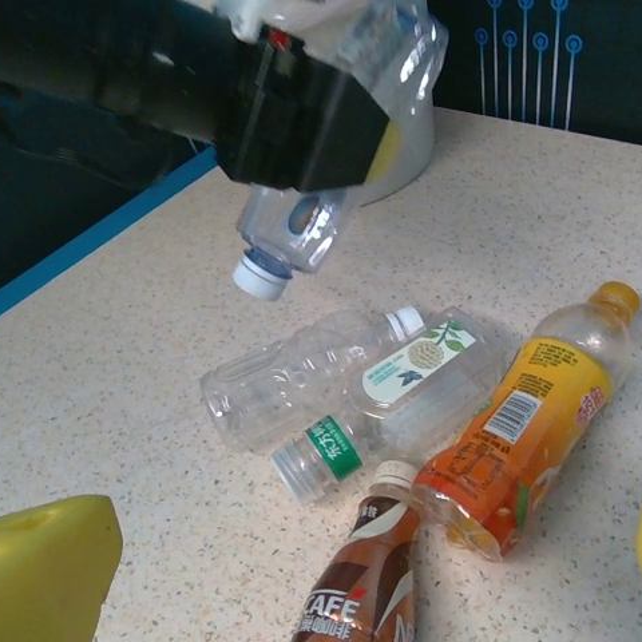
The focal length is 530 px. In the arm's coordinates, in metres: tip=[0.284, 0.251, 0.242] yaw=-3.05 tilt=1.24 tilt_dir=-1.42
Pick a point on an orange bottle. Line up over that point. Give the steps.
Orange bottle: at (483, 487)
Going straight down, the gripper lands: below the image
Gap right in the image ≈ 0.024 m
Gap up in the image ≈ 0.085 m
Image right, in the arm's axes = (cos(yaw), sin(yaw)) = (cos(-3.05), sin(-3.05)) = (-0.996, -0.091)
Image up, in the arm's axes = (-sin(yaw), cos(yaw)) = (0.091, -0.996)
Move = gap right · image right + gap up · image up = 0.024 · (-0.996, -0.091) + 0.085 · (0.091, -0.996) = (-0.016, -0.087) m
Goal = tip + move = (0.284, 0.251) + (-0.016, -0.087) = (0.268, 0.164) m
Length of the move = √((-0.016)² + (-0.087)²) = 0.088 m
Already lined up (within 0.02 m)? 0.088 ≥ 0.02, so no
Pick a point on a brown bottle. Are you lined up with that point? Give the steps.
Brown bottle: at (361, 598)
Going straight down, the gripper lands: below the image
Gap right in the image ≈ -0.042 m
Gap up in the image ≈ 0.040 m
Image right, in the arm's axes = (cos(yaw), sin(yaw)) = (cos(-3.05), sin(-3.05)) = (-0.996, -0.091)
Image up, in the arm's axes = (-sin(yaw), cos(yaw)) = (0.091, -0.996)
Move = gap right · image right + gap up · image up = -0.042 · (-0.996, -0.091) + 0.040 · (0.091, -0.996) = (0.045, -0.036) m
Goal = tip + move = (0.284, 0.251) + (0.045, -0.036) = (0.329, 0.215) m
Length of the move = √(0.045² + (-0.036)²) = 0.058 m
Lined up (within 0.02 m)? 0.058 ≥ 0.02, so no
